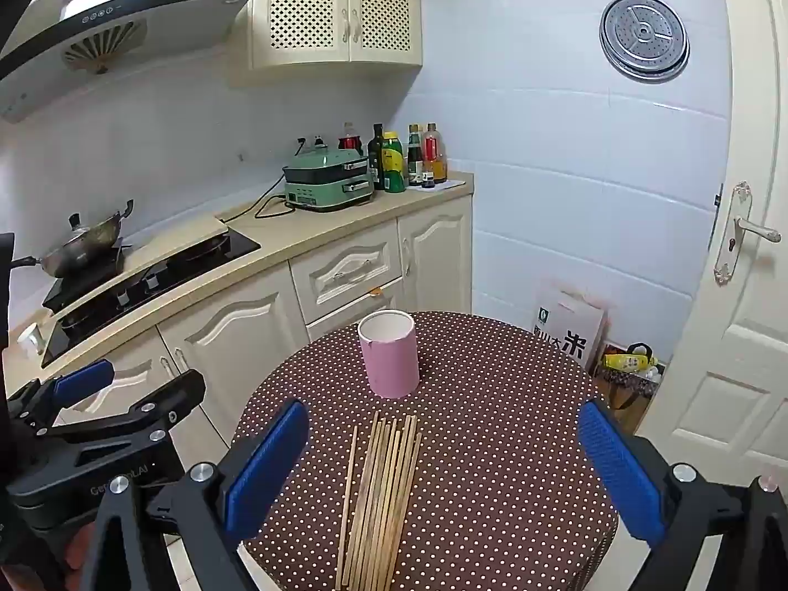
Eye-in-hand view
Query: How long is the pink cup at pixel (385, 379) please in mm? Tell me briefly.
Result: About 132 mm, I think.
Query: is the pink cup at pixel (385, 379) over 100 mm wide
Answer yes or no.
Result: no
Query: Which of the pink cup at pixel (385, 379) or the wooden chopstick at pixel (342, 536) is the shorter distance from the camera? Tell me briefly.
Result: That's the wooden chopstick.
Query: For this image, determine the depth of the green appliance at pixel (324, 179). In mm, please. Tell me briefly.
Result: Looks like 994 mm.
